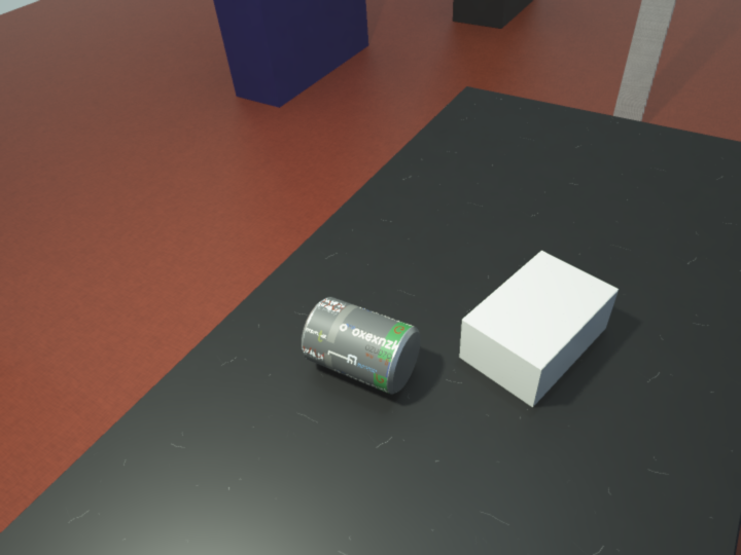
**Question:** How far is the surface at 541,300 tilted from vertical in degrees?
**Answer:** 90°.

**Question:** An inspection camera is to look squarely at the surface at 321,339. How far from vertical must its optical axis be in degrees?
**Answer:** 51°.

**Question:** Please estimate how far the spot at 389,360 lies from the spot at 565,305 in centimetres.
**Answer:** 19.7 cm.

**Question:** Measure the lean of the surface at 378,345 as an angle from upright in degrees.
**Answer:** 62°.

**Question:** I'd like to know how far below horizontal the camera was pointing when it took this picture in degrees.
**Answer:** 44°.

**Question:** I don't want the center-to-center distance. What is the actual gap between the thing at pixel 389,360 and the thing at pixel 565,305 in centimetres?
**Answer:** 4.4 cm.

